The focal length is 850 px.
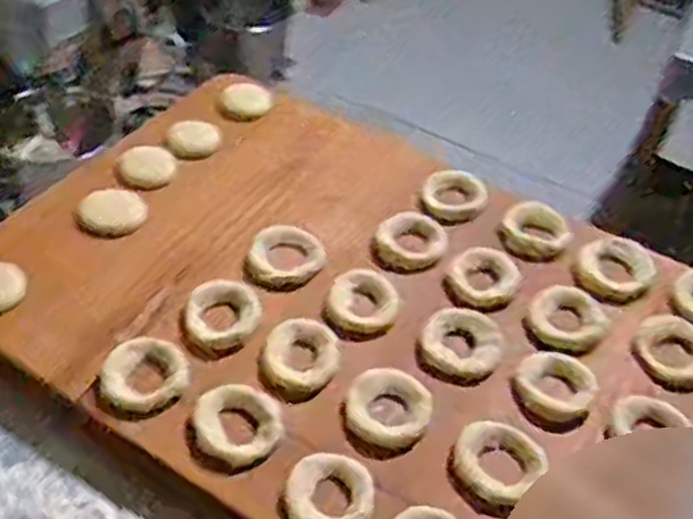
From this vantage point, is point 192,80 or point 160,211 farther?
point 192,80

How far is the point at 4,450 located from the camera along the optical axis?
64.2cm

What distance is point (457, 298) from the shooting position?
2.455ft

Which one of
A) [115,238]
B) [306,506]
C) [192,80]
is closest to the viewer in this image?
[306,506]

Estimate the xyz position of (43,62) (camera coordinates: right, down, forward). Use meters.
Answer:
(-0.646, -0.420, 1.772)

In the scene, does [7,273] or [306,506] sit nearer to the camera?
[306,506]

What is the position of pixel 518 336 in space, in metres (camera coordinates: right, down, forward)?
(0.144, 0.065, 0.731)

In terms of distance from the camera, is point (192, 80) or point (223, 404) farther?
point (192, 80)

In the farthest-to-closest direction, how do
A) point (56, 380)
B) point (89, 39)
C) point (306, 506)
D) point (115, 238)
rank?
point (89, 39) → point (115, 238) → point (56, 380) → point (306, 506)

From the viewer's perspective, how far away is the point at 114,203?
0.789 m

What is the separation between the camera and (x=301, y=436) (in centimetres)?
63.1

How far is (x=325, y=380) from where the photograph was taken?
2.206 ft

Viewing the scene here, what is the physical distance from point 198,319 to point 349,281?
135 millimetres

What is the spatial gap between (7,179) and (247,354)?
52.57 inches

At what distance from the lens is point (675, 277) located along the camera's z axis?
0.779 meters

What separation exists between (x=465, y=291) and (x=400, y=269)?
0.060m

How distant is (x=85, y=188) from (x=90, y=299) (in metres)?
0.109

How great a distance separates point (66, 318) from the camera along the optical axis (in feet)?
2.426

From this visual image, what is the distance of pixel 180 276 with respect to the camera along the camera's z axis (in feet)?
2.545

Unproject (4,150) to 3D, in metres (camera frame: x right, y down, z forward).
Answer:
(-0.745, -0.239, 1.806)

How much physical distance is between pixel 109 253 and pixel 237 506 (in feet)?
0.948

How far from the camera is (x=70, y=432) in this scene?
637 mm

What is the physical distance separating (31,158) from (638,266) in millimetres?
1436
